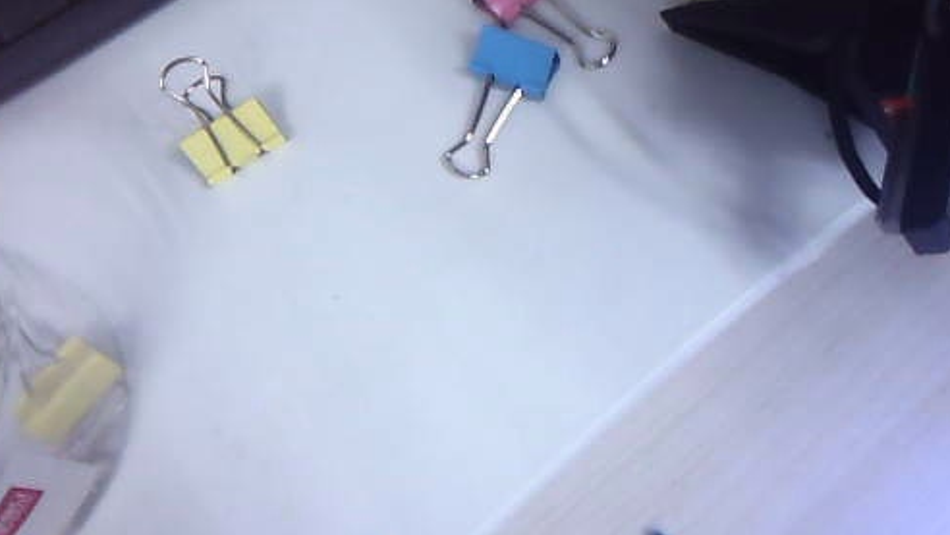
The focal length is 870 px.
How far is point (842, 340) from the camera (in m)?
0.311
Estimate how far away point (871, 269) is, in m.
0.320
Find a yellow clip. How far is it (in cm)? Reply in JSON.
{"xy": [64, 391], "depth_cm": 22.2}
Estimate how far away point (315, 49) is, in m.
0.286
